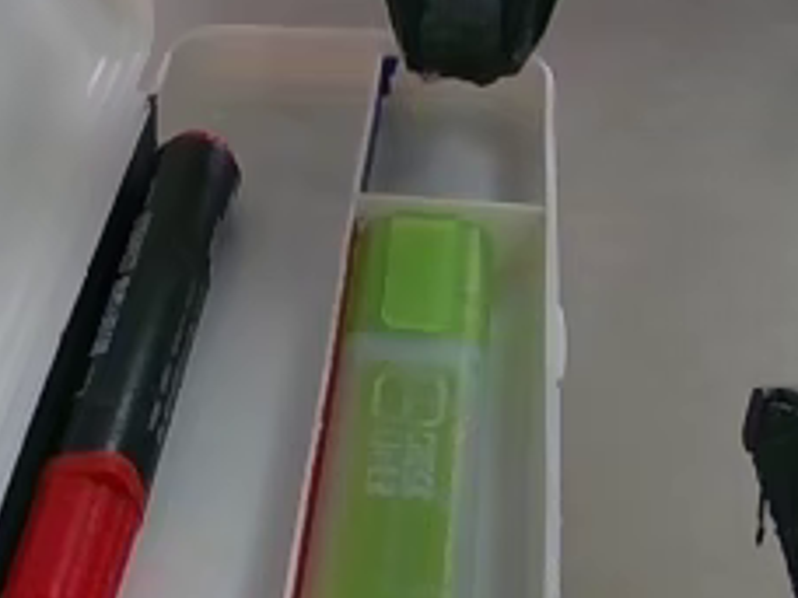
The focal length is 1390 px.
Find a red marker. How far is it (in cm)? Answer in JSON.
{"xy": [85, 508], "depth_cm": 22.5}
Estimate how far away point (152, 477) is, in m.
0.239
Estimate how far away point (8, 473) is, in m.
0.232
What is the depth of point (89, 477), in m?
0.229
